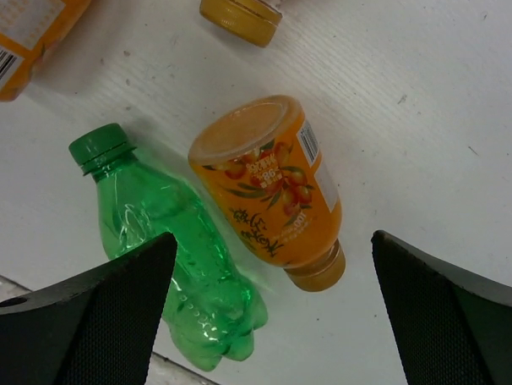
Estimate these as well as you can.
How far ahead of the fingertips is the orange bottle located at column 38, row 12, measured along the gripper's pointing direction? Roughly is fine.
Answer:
Roughly 0.06m.
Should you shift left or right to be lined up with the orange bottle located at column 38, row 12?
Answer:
Left.
